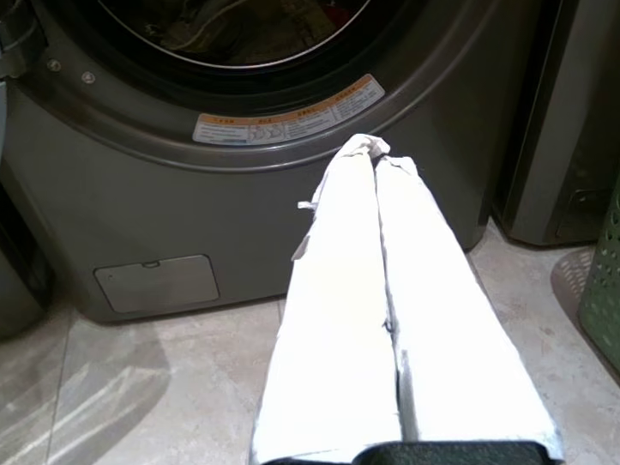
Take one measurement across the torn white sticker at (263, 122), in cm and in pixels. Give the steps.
Real span: about 24.6 cm
Opposite edges: (194, 139), (384, 94)
Span in pixels = sqrt((384 - 194)^2 + (139 - 94)^2) = 195 px
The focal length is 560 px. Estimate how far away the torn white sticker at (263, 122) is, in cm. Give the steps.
Depth = focal length * real span / span in pixels = 560 * 24.6 / 195 = 70.6 cm
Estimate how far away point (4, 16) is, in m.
0.52
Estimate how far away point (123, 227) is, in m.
0.73
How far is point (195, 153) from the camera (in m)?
0.69
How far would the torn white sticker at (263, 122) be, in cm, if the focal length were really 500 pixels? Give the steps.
Depth = focal length * real span / span in pixels = 500 * 24.6 / 195 = 63.1 cm
